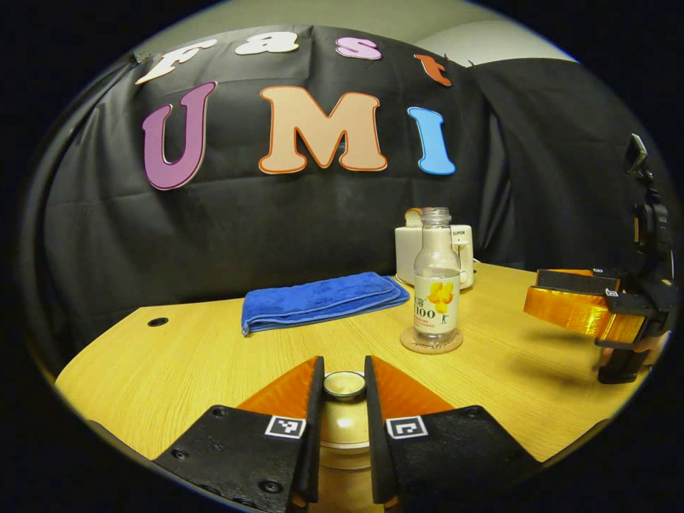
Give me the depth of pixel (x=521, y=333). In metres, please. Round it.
0.24 m
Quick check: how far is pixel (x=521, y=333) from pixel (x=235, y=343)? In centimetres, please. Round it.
44 cm
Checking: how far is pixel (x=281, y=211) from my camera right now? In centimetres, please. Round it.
55 cm
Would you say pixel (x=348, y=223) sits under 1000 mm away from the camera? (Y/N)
Y
